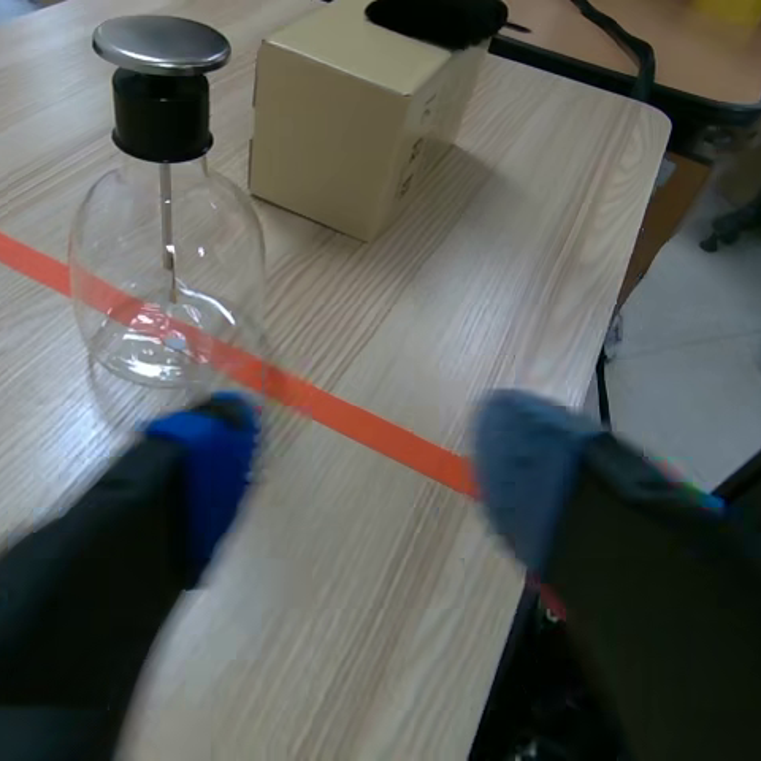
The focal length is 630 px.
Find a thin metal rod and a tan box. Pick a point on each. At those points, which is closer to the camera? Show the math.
Thin metal rod: at (162, 167), depth ≈ 24.8 cm
Tan box: at (360, 103), depth ≈ 35.5 cm
Depths: 24.8 < 35.5
Answer: thin metal rod
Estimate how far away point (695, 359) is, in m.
1.475
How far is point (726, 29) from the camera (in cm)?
79.9
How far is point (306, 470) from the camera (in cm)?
29.7
